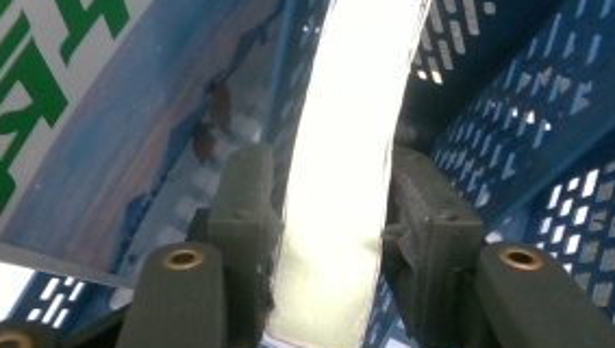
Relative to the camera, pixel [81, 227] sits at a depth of 17.1 cm.
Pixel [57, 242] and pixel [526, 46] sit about 20.5 cm from each other.
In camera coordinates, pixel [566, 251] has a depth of 27.5 cm.
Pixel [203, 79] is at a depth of 22.0 cm.
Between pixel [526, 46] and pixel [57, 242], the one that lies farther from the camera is pixel [526, 46].
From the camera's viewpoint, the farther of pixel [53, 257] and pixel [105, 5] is pixel [53, 257].
